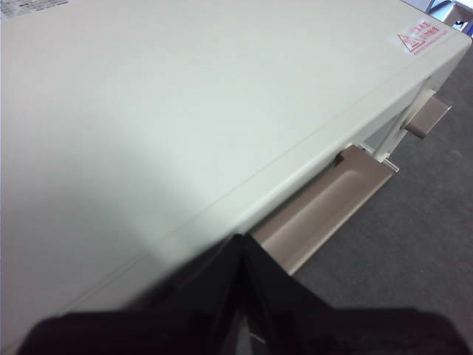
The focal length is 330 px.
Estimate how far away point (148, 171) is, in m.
0.138
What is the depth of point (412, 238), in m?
0.376
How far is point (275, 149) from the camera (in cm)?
15.4
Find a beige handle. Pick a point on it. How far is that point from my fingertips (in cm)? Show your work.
Where the fingertips would meet: pixel (244, 258), depth ≈ 12.3 cm
Beige handle: pixel (329, 208), depth ≈ 15.7 cm
Forward = object depth - fingertip depth = 15.7 - 12.3 = 3.4 cm
Right of the fingertips ≈ 4.0 cm
Down from the fingertips ≈ -1.6 cm
Total distance = sqrt(forward^2 + right^2 + down^2) = sqrt(3.4^2 + 4.0^2 + (-1.6)^2) = 5.5 cm
